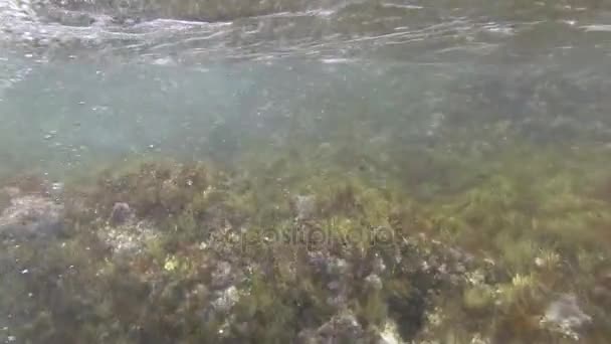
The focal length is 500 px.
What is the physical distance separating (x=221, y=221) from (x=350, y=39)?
20.5 feet

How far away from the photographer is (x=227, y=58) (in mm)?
12578

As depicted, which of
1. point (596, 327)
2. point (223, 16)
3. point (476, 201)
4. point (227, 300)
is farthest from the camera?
point (223, 16)

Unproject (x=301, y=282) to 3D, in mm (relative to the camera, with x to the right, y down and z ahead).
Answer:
(-36, 1119, 5082)

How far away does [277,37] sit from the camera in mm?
11000

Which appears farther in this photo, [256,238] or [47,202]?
[47,202]

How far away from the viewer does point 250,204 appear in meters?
6.36

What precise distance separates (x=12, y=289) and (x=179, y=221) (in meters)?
1.91

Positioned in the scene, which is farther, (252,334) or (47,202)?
(47,202)

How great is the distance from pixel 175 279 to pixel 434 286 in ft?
8.80

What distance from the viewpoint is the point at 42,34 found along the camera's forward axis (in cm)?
1119

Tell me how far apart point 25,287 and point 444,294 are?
448 centimetres

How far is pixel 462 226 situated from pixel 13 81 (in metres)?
14.0

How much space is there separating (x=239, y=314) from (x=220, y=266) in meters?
0.72

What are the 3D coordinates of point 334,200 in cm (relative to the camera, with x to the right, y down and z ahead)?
(36, 36, 620)

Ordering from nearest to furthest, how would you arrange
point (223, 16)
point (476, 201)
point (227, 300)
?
point (227, 300), point (476, 201), point (223, 16)

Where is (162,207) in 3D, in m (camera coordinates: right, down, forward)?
(-1.84, 0.46, 6.44)

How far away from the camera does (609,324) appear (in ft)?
13.8

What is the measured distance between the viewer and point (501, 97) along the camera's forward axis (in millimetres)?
10219

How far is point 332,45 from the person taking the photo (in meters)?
11.2

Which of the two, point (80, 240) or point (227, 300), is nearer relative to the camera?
point (227, 300)

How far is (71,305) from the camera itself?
17.3ft

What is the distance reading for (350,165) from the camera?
742cm
